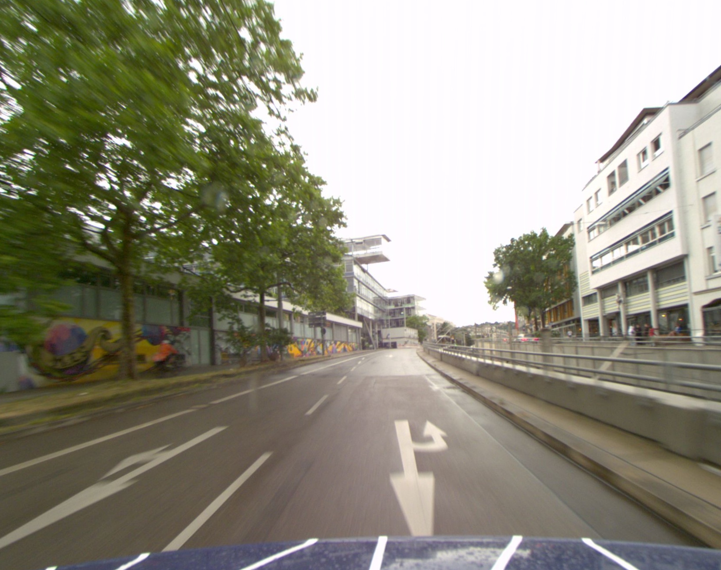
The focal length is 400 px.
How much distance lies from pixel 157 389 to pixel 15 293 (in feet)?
16.6

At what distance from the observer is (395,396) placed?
11.2 metres

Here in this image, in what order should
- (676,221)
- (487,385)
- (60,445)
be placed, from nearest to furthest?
(60,445) < (487,385) < (676,221)

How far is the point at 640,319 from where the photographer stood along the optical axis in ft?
130

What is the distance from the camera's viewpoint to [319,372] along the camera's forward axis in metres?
20.8

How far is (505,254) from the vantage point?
2466 inches

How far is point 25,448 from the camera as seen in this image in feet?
23.7

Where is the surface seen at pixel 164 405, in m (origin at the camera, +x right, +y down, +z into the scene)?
(-5.62, 3.53, 11.47)

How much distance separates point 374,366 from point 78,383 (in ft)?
47.5

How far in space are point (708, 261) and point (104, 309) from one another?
37110 mm

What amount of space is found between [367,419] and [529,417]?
10.6 feet

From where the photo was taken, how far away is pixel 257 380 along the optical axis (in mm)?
17970

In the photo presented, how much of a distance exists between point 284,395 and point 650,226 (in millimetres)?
34361

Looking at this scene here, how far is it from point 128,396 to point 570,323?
7476 cm

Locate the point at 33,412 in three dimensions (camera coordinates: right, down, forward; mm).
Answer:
(-7528, 2980, 9360)

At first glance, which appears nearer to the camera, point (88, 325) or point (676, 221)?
point (88, 325)

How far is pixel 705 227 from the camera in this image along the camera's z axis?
26.6m

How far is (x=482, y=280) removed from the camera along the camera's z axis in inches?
3066

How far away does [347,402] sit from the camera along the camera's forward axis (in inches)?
412

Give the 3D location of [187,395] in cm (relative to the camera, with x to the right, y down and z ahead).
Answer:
(-561, 363, 1299)

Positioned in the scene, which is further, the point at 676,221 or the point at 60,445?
the point at 676,221

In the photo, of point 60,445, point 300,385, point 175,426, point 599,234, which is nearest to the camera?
point 60,445

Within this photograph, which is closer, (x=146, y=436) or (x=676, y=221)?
(x=146, y=436)
